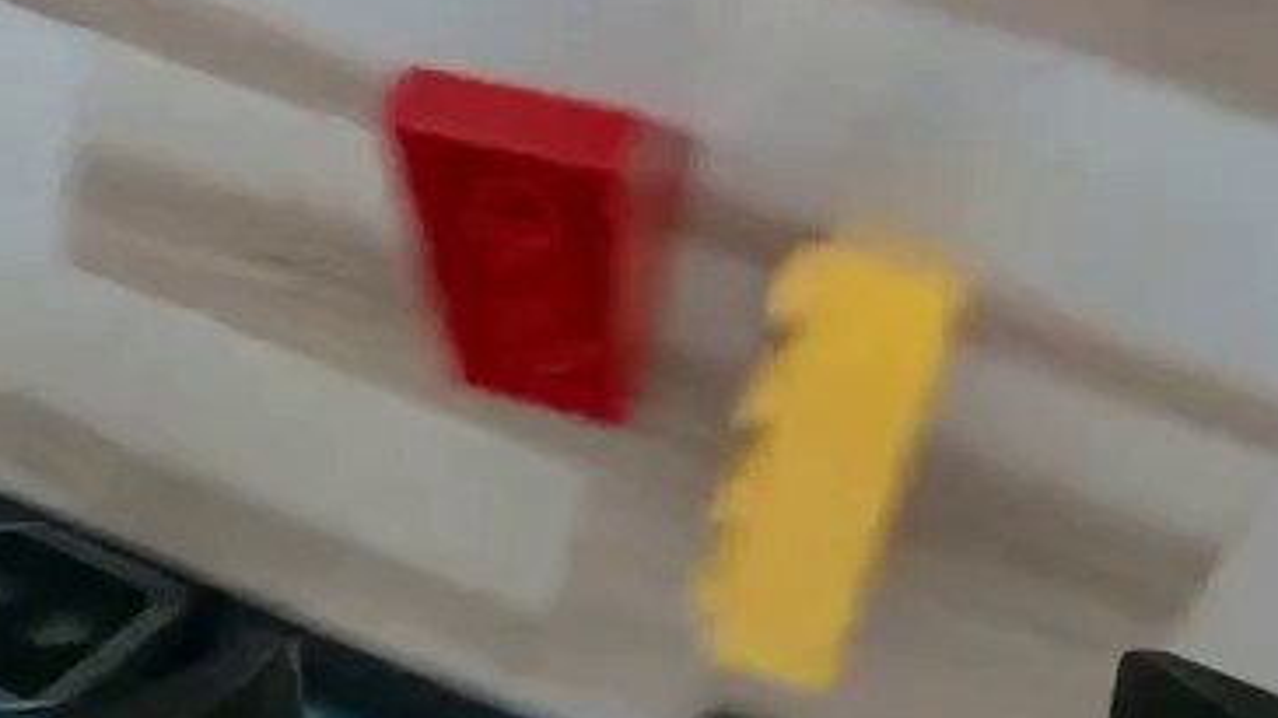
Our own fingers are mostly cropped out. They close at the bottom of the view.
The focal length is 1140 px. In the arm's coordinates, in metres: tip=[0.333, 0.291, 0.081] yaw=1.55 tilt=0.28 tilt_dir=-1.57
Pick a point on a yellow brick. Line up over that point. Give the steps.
Yellow brick: pixel (835, 460)
Spot straight below the gripper: (794, 487)
Error right in the picture ≈ 0.005 m
Error up in the picture ≈ 0.004 m
Picture right, in the arm's axes = (cos(yaw), sin(yaw)) = (cos(1.55), sin(1.55)) = (0.021, 1.000)
Picture up, in the arm's axes = (-sin(yaw), cos(yaw)) = (-1.000, 0.021)
Move = error right * picture right + error up * picture up = 0.005 * (0.021, 1.000) + 0.004 * (-1.000, 0.021) = (-0.004, 0.005) m
New position = tip + move = (0.333, 0.291) + (-0.004, 0.005) = (0.329, 0.296) m
Length of the move = sqrt((-0.004)^2 + 0.005^2) = 0.006 m
Lined up already (within 0.02 m)? 0.006 < 0.02, so yes
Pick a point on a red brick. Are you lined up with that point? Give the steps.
Red brick: pixel (530, 239)
Spot straight below the gripper: (794, 487)
Error right in the picture ≈ -0.037 m
Error up in the picture ≈ 0.034 m
Picture right, in the arm's axes = (cos(yaw), sin(yaw)) = (cos(1.55), sin(1.55)) = (0.021, 1.000)
Picture up, in the arm's axes = (-sin(yaw), cos(yaw)) = (-1.000, 0.021)
Move = error right * picture right + error up * picture up = -0.037 * (0.021, 1.000) + 0.034 * (-1.000, 0.021) = (-0.035, -0.036) m
New position = tip + move = (0.333, 0.291) + (-0.035, -0.036) = (0.298, 0.255) m
Length of the move = sqrt((-0.035)^2 + (-0.036)^2) = 0.050 m
Lined up (within 0.02 m)? 0.050 >= 0.02, so no
